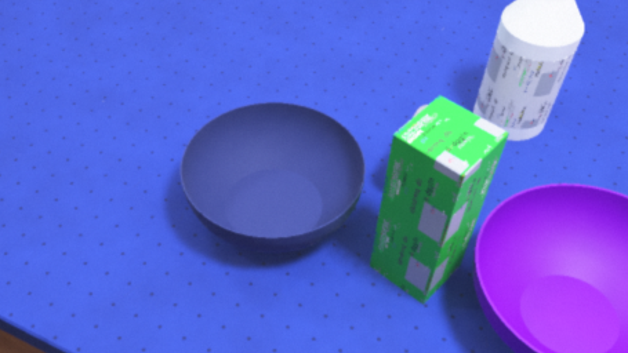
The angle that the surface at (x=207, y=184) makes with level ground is 45 deg.
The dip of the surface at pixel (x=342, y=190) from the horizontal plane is 47 deg.
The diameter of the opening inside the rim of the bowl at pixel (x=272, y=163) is 0.151 m.
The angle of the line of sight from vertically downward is 42 deg.
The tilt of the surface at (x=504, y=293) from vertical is 58 deg.
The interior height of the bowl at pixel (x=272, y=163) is 0.053 m.
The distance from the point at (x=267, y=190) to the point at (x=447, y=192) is 0.209 m.
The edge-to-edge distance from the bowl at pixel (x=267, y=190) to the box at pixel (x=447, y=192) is 0.027 m.
